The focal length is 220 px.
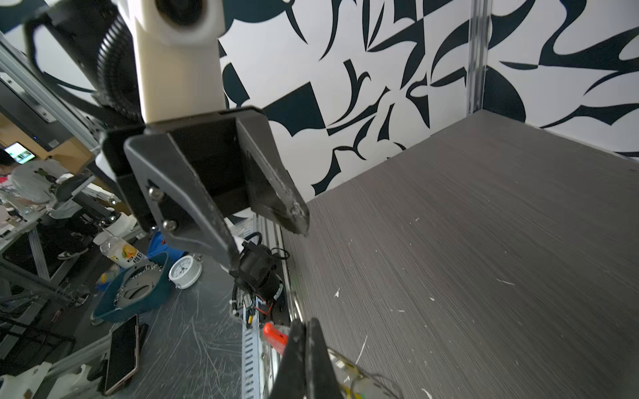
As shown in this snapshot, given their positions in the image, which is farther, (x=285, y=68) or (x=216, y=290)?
(x=216, y=290)

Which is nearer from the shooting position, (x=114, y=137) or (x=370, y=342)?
(x=114, y=137)

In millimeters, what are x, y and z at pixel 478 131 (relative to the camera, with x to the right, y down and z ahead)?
(497, -190, 635)

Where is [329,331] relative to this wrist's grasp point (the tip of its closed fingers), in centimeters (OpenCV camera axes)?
(4.9, 18.5, 33.8)

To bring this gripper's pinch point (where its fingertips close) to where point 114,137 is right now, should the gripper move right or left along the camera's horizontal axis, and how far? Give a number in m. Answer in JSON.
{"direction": "left", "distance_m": 0.103}

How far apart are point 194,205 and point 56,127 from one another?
0.75 m

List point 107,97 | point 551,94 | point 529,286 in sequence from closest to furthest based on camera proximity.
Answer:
point 107,97 < point 529,286 < point 551,94

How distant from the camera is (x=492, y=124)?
630 millimetres

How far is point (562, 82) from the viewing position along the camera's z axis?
1.649 feet

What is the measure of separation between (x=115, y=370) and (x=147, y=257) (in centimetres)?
34.8

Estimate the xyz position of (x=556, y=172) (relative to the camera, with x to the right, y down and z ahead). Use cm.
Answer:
(52.5, -5.9, 46.4)

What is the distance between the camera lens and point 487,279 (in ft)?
1.26

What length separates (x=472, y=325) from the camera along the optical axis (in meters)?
0.35

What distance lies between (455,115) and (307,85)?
52.8cm

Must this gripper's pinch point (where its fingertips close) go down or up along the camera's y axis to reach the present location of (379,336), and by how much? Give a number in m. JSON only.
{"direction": "down", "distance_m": 0.172}

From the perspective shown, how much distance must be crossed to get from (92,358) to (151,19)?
879 mm

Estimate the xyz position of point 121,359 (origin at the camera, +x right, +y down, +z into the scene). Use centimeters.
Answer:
(-45.7, 37.0, 55.7)

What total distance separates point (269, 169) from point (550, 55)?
2.450ft

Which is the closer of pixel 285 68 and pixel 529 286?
pixel 529 286

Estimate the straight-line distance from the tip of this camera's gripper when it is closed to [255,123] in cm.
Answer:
11.4

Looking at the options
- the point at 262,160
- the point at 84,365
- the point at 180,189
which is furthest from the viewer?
the point at 84,365

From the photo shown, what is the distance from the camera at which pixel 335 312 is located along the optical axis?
17.85 inches

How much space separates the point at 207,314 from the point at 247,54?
619 millimetres

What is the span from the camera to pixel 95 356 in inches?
24.33

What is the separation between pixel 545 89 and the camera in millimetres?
540

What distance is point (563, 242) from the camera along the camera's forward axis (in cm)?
37.7

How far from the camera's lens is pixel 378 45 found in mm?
595
